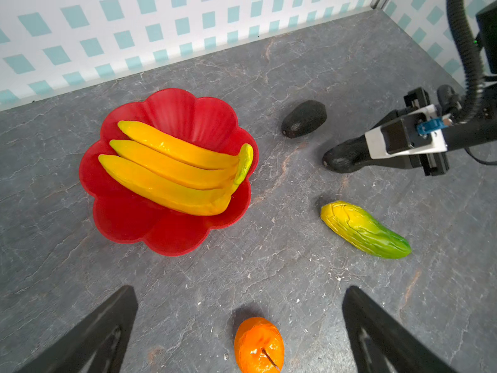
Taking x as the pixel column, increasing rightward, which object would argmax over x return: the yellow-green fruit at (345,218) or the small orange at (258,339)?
The yellow-green fruit
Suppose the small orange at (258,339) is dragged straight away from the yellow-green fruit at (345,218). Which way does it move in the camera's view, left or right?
Left
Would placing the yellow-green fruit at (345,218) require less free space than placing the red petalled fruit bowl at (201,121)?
Yes
